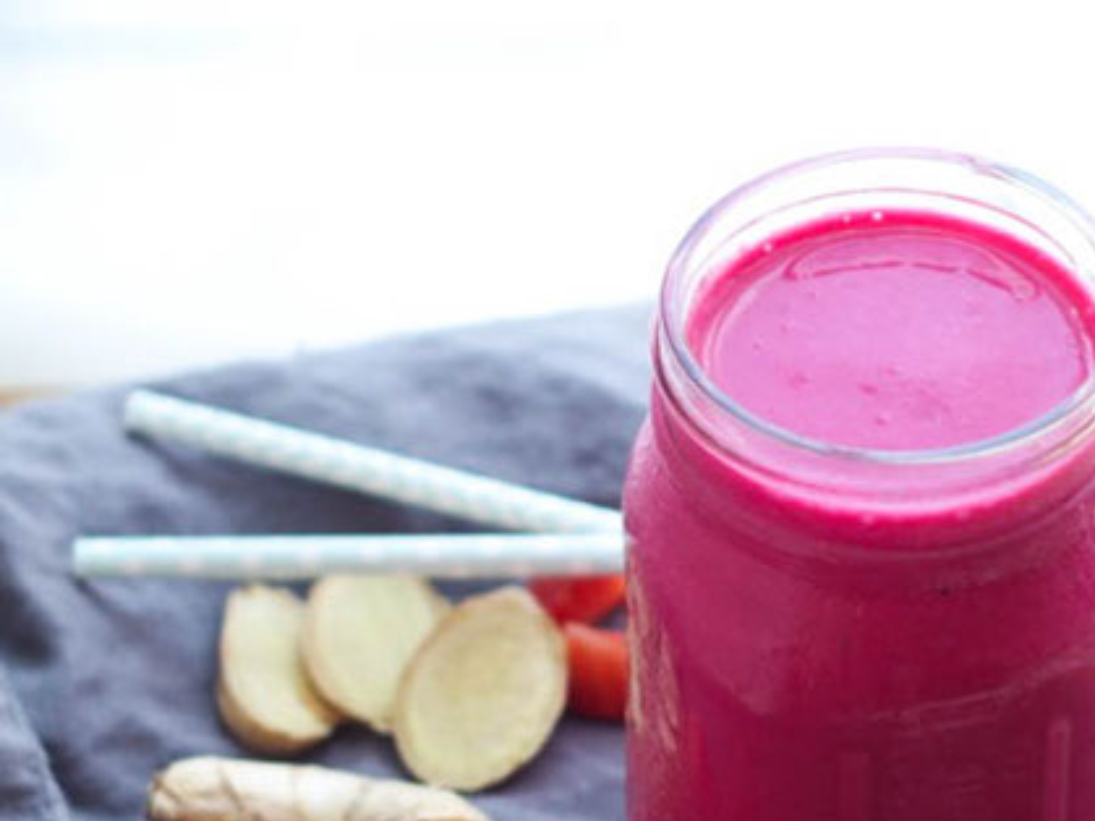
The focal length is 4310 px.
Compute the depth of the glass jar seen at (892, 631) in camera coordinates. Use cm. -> It's 58.9cm away.
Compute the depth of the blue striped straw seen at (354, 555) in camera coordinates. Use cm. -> It's 69.6cm away.
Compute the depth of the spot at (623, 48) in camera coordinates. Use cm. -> It's 84.4cm away.
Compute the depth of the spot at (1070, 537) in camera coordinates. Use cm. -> It's 59.3cm away.
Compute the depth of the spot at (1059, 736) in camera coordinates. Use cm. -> It's 60.9cm away.
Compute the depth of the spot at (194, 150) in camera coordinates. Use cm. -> It's 83.9cm away.
